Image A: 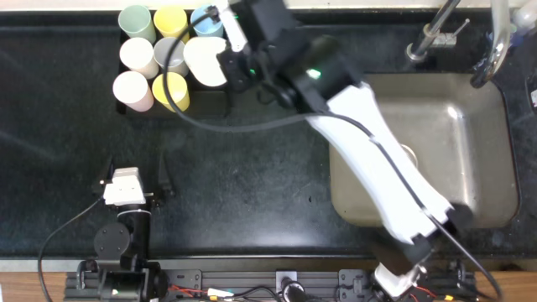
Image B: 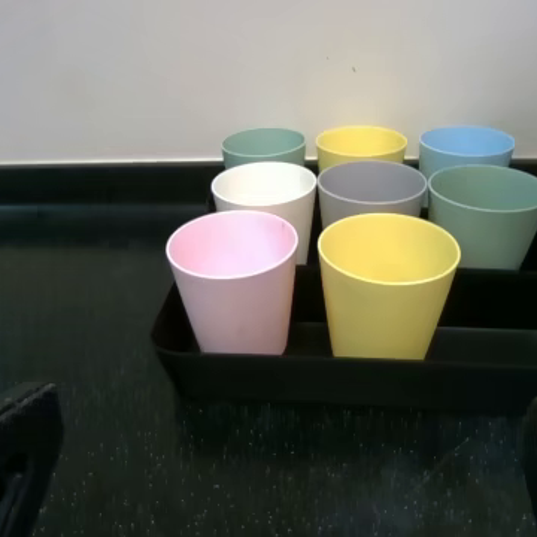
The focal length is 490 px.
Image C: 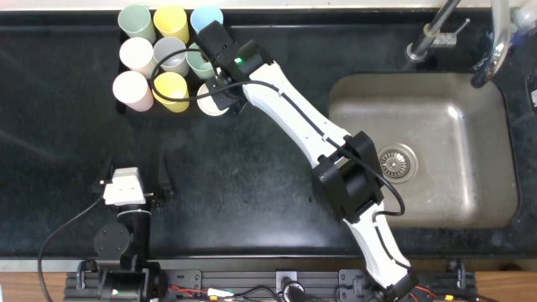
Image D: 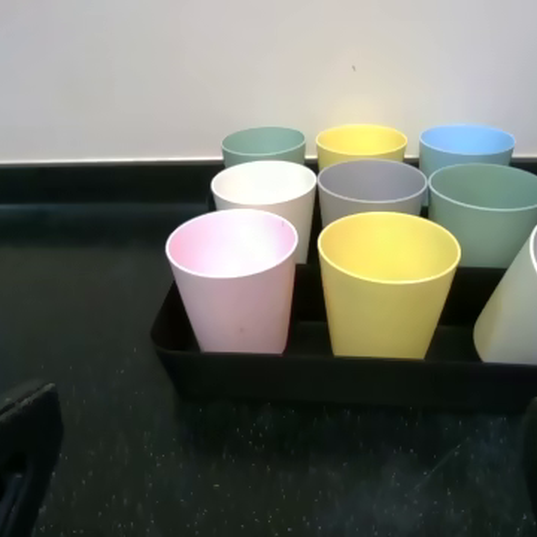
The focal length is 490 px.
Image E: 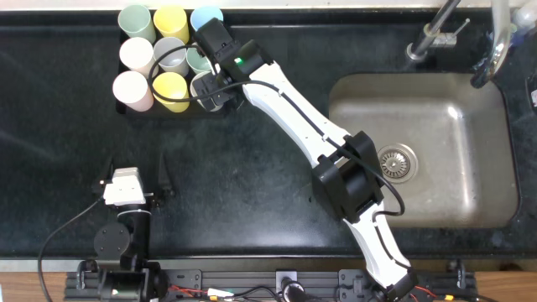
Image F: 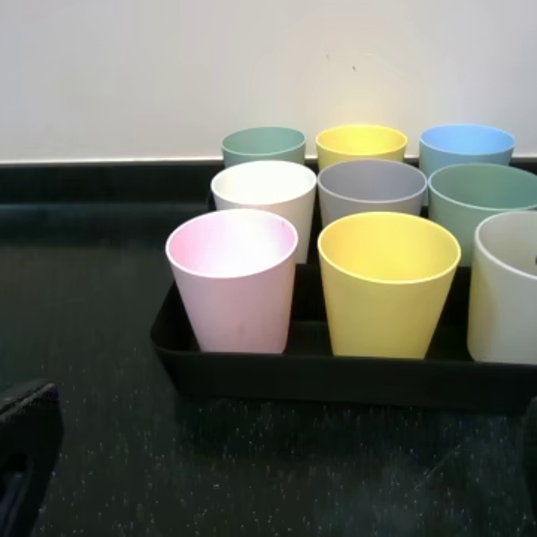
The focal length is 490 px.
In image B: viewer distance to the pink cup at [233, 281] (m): 0.245
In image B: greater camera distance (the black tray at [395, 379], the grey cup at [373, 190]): grey cup
